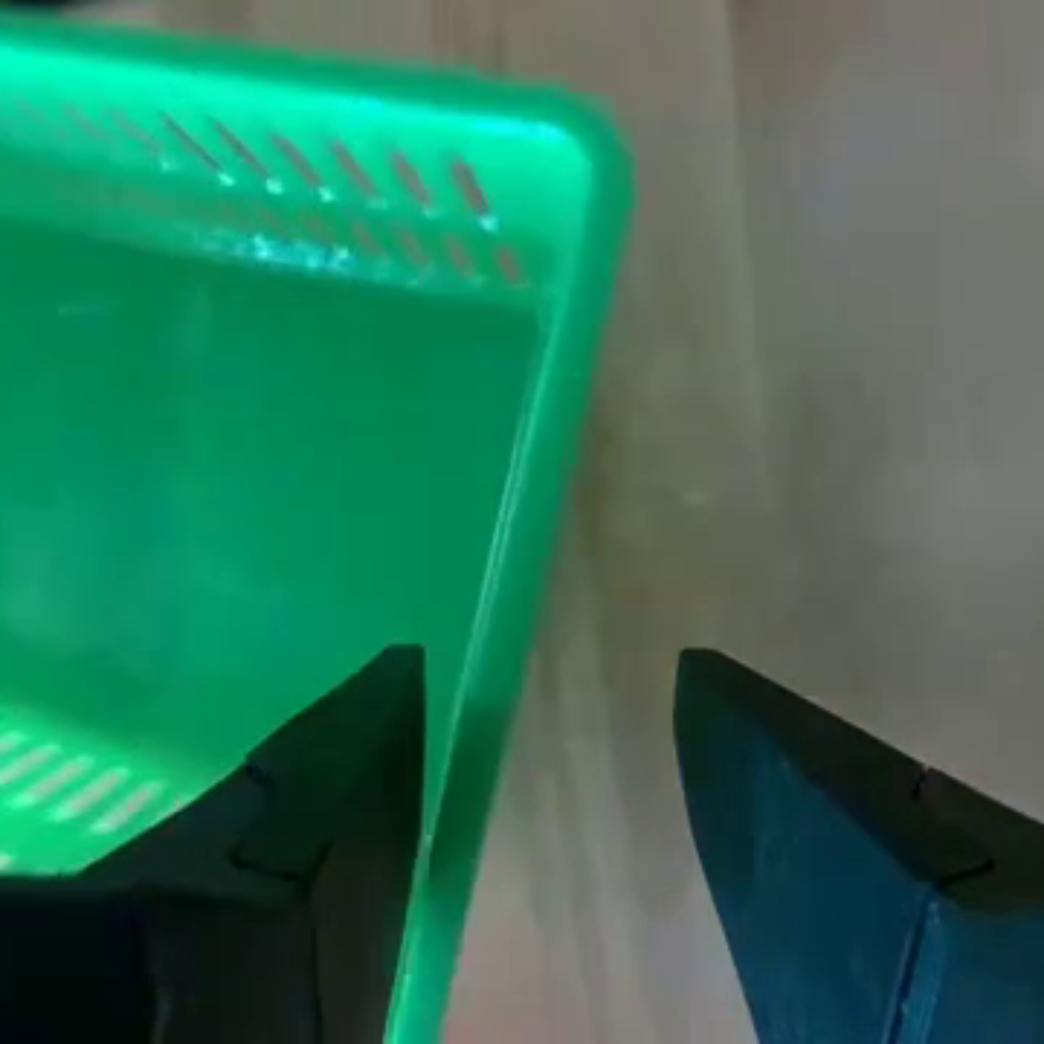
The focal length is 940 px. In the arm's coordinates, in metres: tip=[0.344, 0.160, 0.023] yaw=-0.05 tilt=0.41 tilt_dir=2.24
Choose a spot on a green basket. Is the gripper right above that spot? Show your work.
Green basket: at (73, 323)
Where the gripper would land: (614, 644)
Error right in the image ≈ -0.093 m
Error up in the image ≈ 0.052 m
Image right, in the arm's axes = (cos(yaw), sin(yaw)) = (cos(-0.05), sin(-0.05)) = (0.999, -0.050)
Image up, in the arm's axes = (-sin(yaw), cos(yaw)) = (0.050, 0.999)
Move = error right × image right + error up × image up = -0.093 × (0.999, -0.050) + 0.052 × (0.050, 0.999) = (-0.090, 0.057) m
Goal = tip + move = (0.344, 0.160) + (-0.090, 0.057) = (0.254, 0.217) m
Length of the move = √((-0.090)² + 0.057²) = 0.107 m
Lined up (within 0.02 m)? 0.107 ≥ 0.02, so no
